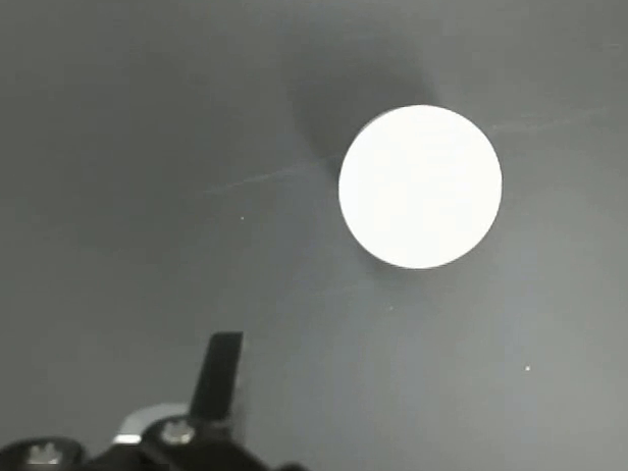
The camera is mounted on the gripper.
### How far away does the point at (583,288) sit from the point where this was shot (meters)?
Roughly 0.337 m.

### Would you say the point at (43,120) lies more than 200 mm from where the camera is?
Yep.

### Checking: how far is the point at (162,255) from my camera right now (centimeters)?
Roughly 34.8 cm.

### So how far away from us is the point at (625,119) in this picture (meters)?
Roughly 0.322 m.

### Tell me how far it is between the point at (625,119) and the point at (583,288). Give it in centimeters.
Roughly 7.5 cm.

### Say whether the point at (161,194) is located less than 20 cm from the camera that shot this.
Nope.

